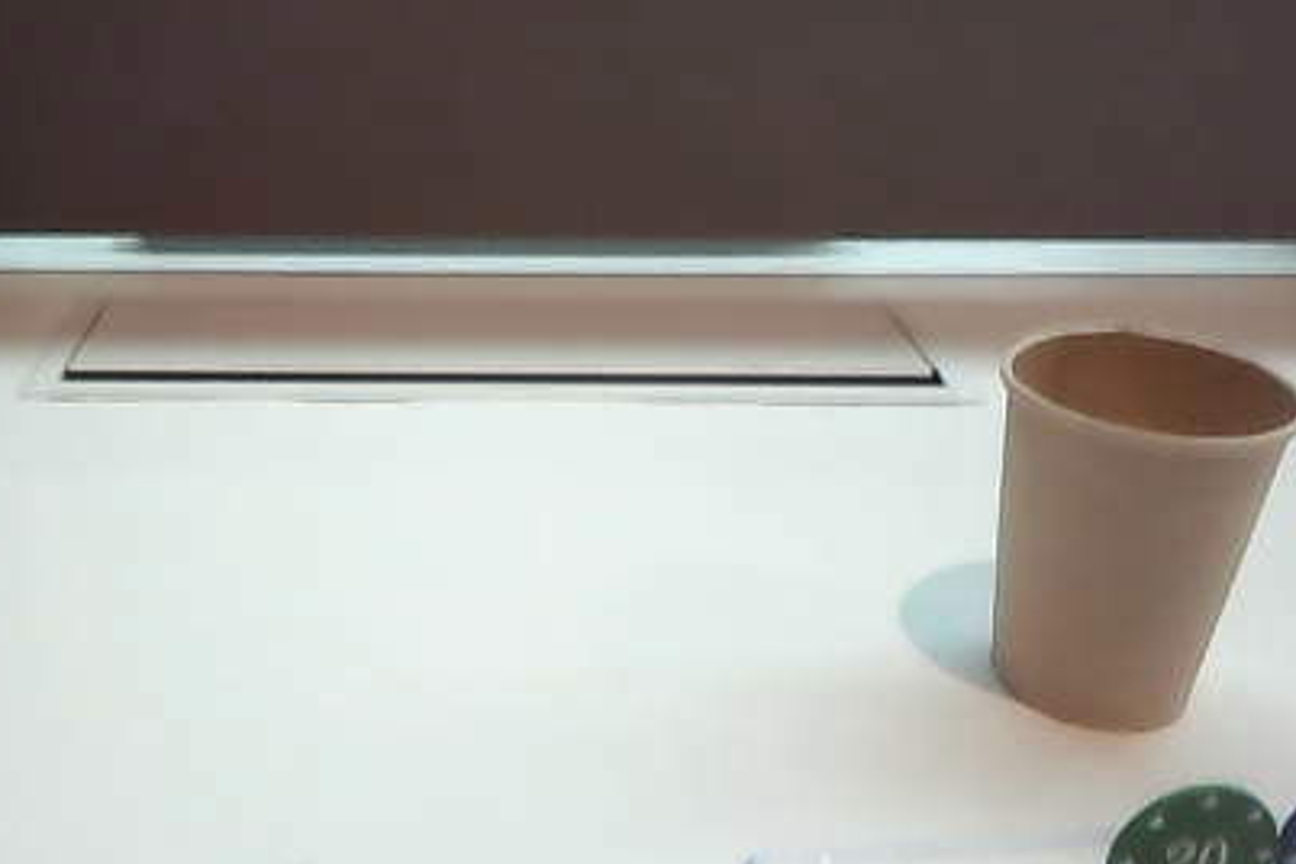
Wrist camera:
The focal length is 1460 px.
I need the length of the cup located at (1142,440).
A. 103.4 centimetres
B. 48.8 centimetres
C. 23.0 centimetres
D. 10.9 centimetres
=> D. 10.9 centimetres
Estimate the camera's range to the cup located at (1142,440).
A. 19.4 centimetres
B. 34.9 centimetres
=> B. 34.9 centimetres
